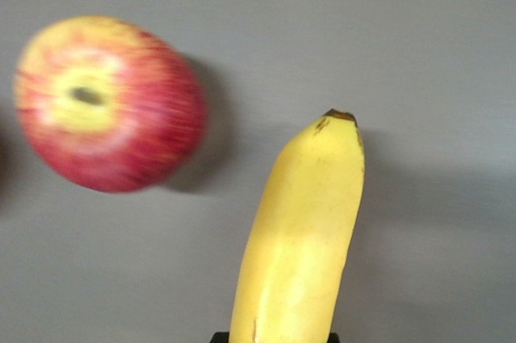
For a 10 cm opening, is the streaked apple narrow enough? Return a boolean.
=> True
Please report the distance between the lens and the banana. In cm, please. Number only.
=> 12.8
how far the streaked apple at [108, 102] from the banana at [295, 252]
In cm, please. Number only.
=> 9.4
